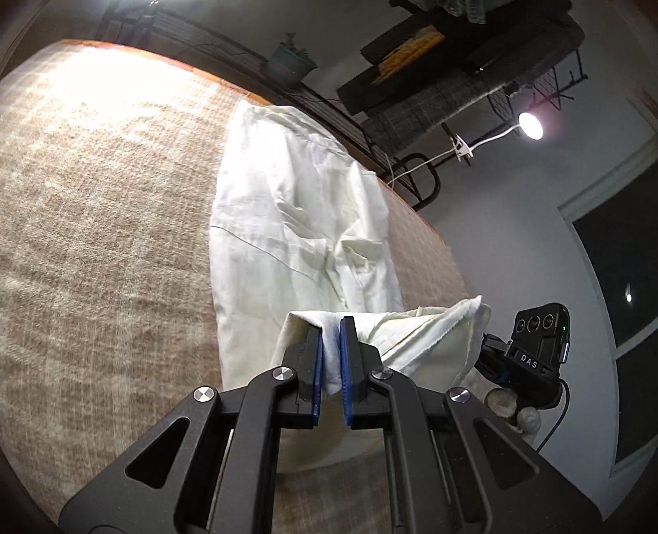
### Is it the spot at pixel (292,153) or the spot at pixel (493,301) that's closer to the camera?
the spot at pixel (292,153)

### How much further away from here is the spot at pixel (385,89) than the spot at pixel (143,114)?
about 51.5 cm

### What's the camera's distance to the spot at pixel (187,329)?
about 13.7 cm

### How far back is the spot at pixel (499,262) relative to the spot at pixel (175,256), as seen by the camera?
about 94.0 cm

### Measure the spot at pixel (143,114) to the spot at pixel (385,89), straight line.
about 76.1 cm

